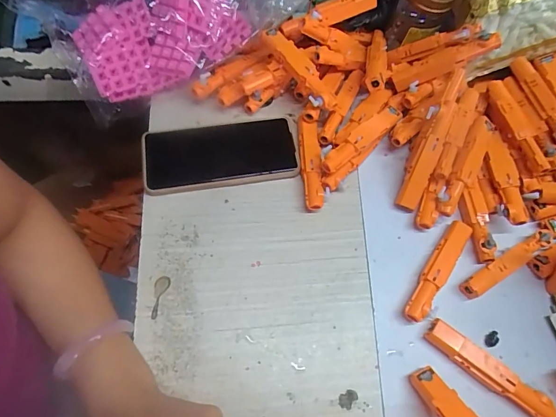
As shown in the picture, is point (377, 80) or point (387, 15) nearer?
point (377, 80)

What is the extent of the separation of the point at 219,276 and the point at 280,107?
218 mm

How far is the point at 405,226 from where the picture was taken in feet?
1.320

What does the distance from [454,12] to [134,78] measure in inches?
15.64

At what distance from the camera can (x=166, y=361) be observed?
1.105 ft

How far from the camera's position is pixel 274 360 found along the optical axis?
13.46 inches

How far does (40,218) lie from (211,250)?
0.149m

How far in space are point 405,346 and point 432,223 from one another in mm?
127

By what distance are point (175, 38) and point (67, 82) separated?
0.148 m

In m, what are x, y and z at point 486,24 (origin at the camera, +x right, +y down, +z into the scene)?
(0.240, -0.211, 0.412)

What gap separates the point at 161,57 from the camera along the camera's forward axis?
43.4 cm

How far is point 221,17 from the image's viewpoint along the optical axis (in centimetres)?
41.6

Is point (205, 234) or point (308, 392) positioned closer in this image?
point (308, 392)

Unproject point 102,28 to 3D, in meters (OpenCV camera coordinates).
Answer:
(-0.195, -0.201, 0.425)

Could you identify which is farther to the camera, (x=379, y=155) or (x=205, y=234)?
(x=379, y=155)

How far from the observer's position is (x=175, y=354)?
1.114 feet

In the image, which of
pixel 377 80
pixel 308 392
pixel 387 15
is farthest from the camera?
pixel 387 15

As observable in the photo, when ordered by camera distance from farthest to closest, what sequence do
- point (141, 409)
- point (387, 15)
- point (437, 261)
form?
1. point (387, 15)
2. point (437, 261)
3. point (141, 409)

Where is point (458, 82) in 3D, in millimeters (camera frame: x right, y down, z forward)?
(197, -137, 392)

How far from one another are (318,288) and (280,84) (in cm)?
24.1

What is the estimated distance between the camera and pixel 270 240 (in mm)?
388

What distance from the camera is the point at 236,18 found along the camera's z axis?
41.4 cm

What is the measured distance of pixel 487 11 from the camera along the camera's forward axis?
0.416m
